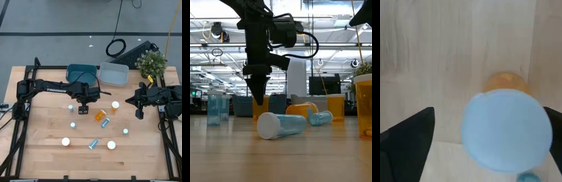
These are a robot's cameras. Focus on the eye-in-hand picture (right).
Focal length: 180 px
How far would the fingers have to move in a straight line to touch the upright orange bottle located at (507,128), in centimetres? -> approx. 2.5 cm
